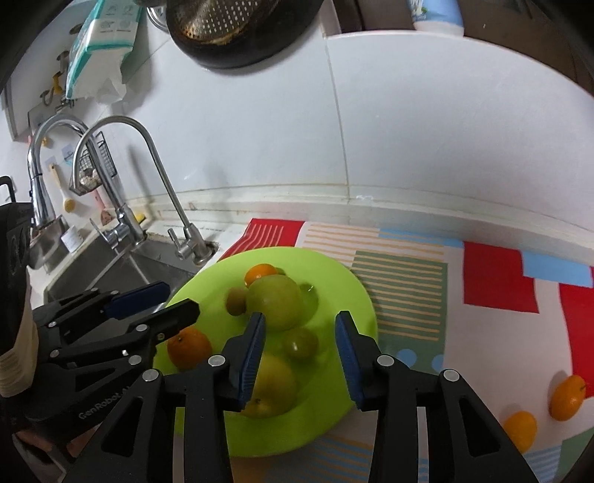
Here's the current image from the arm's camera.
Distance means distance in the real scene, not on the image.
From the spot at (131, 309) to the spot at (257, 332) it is 0.114m.
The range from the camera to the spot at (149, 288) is 0.148m.
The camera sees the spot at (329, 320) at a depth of 0.193m.
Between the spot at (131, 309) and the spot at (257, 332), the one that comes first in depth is the spot at (257, 332).
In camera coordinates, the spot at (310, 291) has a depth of 0.223m.
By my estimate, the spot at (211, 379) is 0.065m from the camera.
